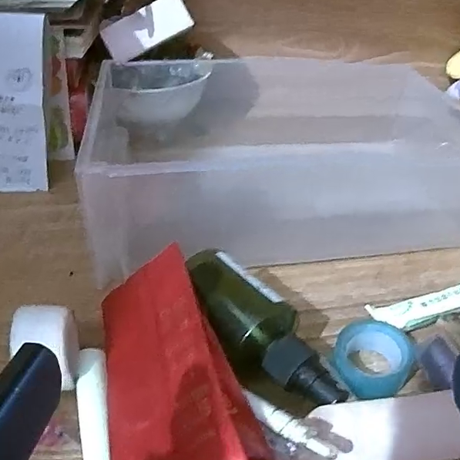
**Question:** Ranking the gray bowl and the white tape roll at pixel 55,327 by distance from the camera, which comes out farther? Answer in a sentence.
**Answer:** The gray bowl sits farther back.

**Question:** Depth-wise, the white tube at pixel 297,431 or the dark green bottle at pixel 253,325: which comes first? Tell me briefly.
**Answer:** Going with the white tube.

